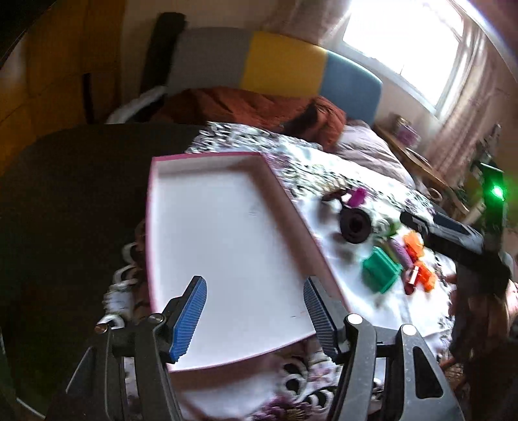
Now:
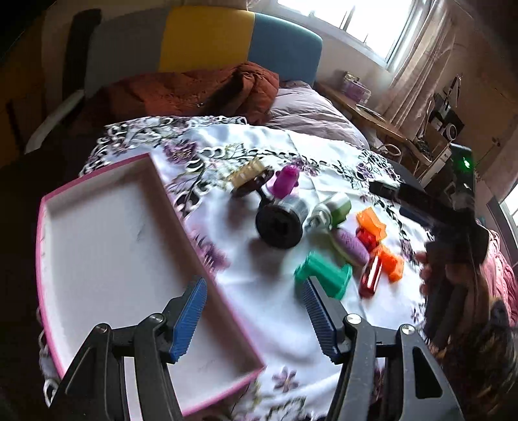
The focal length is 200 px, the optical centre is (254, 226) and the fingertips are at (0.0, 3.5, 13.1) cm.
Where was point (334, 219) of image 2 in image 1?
[390, 230]
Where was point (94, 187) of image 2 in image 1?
[207, 165]
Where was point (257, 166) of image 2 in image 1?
[337, 183]
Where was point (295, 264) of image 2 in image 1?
[363, 256]
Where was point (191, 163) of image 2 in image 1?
[288, 170]
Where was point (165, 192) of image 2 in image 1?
[279, 183]
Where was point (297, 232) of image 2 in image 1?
[367, 230]
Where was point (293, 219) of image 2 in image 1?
[367, 219]
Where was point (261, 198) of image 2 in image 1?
[341, 205]
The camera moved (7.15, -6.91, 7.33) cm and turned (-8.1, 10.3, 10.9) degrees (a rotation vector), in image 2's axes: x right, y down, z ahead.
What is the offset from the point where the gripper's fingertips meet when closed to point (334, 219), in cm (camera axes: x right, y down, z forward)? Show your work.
Match in image 1: (390, 230)
Lens distortion: too large to triangulate
Depth ≈ 26.5 cm
Right of the camera ≈ 11.2 cm
Down from the camera ≈ -0.9 cm
From the fingertips = (right, down, depth) - fingertips = (11.2, -0.9, 26.5) - (0.0, 3.5, 13.1) = (11.2, -4.4, 13.4) cm
Between the fingers? no
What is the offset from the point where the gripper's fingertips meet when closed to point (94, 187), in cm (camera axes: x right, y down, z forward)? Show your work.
Match in image 1: (207, 165)
Lens distortion: too large to triangulate
Depth ≈ 21.3 cm
Right of the camera ≈ -22.9 cm
Down from the camera ≈ -5.5 cm
From the fingertips = (right, down, depth) - fingertips = (-22.9, -5.5, 21.3) - (0.0, 3.5, 13.1) = (-22.9, -9.0, 8.2) cm
Between the fingers? no
